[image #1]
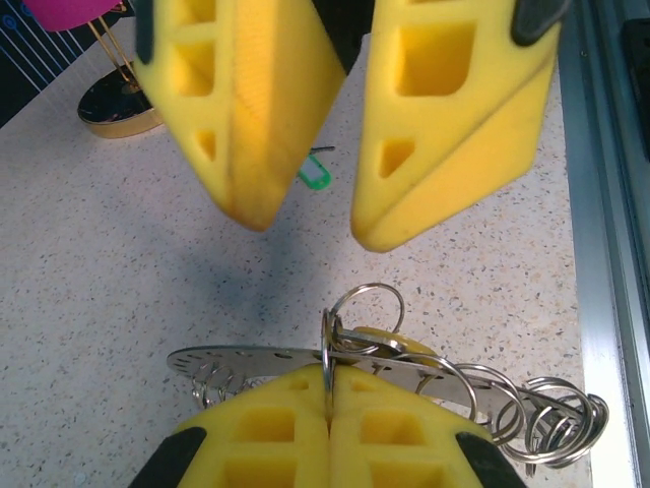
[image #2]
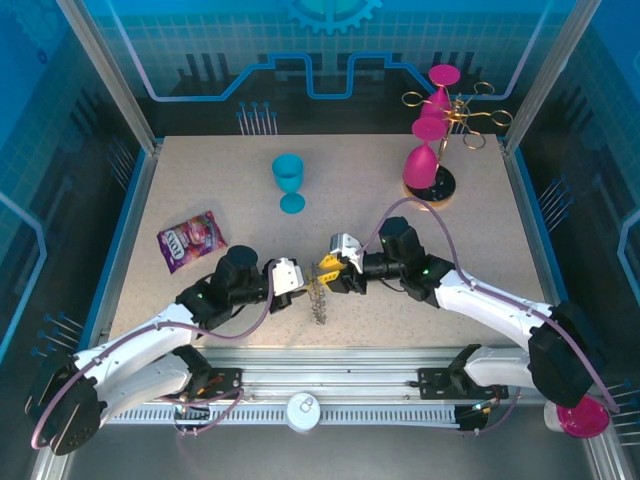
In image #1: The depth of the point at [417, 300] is 267 millimeters.
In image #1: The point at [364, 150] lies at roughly 61 millimeters from the camera.
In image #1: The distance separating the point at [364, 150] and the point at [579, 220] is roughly 284 millimeters.
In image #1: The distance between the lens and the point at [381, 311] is 268 millimeters.
